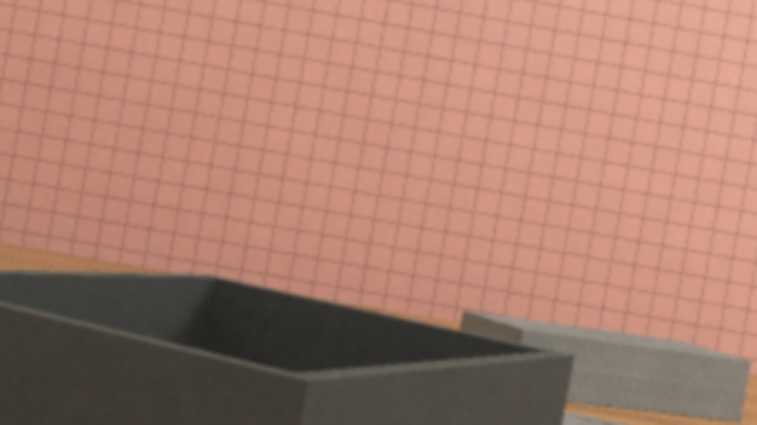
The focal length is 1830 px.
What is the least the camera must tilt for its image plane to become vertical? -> 2 deg
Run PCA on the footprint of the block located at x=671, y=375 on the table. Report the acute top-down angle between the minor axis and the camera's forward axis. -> 28 deg
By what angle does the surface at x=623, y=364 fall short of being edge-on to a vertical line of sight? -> 0 deg
